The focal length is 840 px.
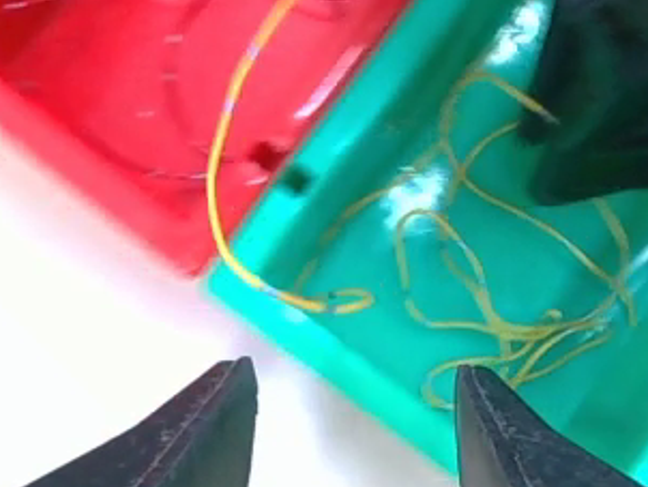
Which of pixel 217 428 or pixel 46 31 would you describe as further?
pixel 46 31

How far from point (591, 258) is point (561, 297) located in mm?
16

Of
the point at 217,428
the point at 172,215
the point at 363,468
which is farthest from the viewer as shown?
the point at 363,468

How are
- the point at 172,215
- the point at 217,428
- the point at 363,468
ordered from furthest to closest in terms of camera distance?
the point at 363,468 → the point at 172,215 → the point at 217,428

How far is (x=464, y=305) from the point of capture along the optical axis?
0.27 meters

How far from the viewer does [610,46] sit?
0.548 feet

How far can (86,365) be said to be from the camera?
0.28 metres

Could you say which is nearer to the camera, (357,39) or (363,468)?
(357,39)

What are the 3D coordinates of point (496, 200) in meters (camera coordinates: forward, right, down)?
(0.274, 0.057, -0.014)

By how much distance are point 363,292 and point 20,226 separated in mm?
116

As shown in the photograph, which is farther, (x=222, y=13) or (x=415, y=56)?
(x=222, y=13)

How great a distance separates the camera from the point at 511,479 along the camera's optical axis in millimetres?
88

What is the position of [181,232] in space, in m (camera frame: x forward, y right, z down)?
(0.203, -0.034, -0.002)

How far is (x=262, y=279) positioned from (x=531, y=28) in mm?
136

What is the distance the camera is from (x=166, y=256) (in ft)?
0.67

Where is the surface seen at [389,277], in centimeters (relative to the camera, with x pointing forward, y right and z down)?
(27.4, 2.2, 1.1)

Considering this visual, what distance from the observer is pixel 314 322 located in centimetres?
20.4

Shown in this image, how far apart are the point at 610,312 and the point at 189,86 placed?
15.7cm

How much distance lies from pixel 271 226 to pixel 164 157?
0.09m

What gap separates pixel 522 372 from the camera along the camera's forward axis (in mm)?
268

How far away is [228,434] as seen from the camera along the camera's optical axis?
4.61 inches

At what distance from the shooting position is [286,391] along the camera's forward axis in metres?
0.28

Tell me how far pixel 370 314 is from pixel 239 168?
0.09 metres
